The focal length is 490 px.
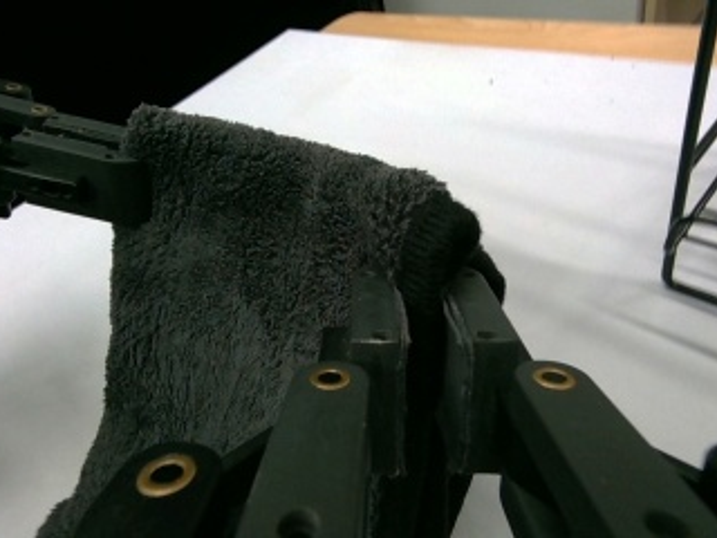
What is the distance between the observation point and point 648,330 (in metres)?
0.205

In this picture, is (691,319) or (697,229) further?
(697,229)

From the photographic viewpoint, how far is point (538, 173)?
0.968ft

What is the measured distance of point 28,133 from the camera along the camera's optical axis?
0.156 meters

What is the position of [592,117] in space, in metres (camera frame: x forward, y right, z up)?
(0.316, 0.155, 0.100)

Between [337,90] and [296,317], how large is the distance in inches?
14.94

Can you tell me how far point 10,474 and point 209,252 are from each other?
0.678 feet

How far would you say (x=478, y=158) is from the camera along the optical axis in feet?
1.063

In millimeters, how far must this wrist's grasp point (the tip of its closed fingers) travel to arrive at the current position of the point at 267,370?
47

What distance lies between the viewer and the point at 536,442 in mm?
60

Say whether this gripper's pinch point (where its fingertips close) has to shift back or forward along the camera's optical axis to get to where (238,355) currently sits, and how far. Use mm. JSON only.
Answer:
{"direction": "forward", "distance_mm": 28}

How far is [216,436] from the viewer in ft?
0.466

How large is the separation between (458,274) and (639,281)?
16.2 centimetres

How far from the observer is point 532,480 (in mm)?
65

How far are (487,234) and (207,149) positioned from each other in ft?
0.565

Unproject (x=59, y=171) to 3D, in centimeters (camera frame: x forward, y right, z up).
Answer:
(15.3, -9.3, 3.0)

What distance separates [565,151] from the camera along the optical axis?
0.989 feet

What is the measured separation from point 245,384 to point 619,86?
0.330 m

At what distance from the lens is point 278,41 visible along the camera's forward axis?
0.613 meters

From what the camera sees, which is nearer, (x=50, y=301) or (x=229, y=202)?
(x=229, y=202)

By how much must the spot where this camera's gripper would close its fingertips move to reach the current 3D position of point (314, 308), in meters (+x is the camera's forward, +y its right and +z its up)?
(0.012, -0.023, -0.004)

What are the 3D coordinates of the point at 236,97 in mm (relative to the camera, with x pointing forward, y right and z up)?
(526, -131, 184)

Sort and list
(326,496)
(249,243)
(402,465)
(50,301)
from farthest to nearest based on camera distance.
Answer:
(50,301) → (249,243) → (402,465) → (326,496)

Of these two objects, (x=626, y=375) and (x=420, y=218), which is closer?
(x=420, y=218)

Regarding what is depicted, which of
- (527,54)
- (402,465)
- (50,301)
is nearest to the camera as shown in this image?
(402,465)

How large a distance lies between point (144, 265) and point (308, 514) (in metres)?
0.135

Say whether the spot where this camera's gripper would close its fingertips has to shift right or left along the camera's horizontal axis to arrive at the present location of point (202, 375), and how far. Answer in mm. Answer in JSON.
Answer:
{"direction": "left", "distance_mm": 58}
